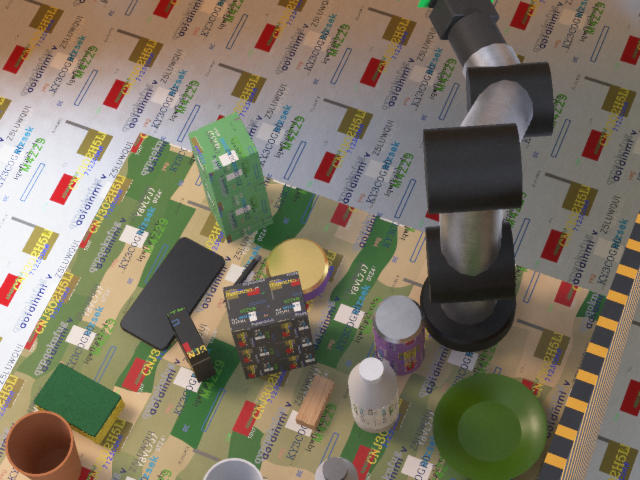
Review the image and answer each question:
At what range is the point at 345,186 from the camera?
10.154 feet

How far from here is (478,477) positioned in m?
1.935

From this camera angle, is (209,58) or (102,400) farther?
(209,58)

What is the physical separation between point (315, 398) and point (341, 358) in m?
0.074

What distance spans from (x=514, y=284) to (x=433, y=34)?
144.2 cm

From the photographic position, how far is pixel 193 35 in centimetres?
327.9

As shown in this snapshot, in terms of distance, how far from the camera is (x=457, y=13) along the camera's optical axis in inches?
80.53

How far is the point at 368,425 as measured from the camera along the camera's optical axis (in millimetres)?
1967

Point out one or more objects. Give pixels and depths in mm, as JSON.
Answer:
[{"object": "can", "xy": [302, 261], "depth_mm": 2066}, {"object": "plate", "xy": [490, 427], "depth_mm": 1979}]

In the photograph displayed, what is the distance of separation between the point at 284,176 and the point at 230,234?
3.345 ft

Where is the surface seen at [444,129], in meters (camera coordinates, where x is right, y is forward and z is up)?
(0.141, 1.735, 0.126)

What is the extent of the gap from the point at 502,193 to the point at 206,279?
0.538 meters

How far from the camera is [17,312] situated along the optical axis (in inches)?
118.99

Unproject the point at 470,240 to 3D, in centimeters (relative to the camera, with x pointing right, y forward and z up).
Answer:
(17.8, 180.9, -0.1)

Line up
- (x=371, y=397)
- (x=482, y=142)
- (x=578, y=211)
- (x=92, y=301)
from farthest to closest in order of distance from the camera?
1. (x=578, y=211)
2. (x=92, y=301)
3. (x=371, y=397)
4. (x=482, y=142)

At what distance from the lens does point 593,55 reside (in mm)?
3190

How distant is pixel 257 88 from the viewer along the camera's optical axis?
3.210 m

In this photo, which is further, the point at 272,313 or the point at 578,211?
the point at 578,211
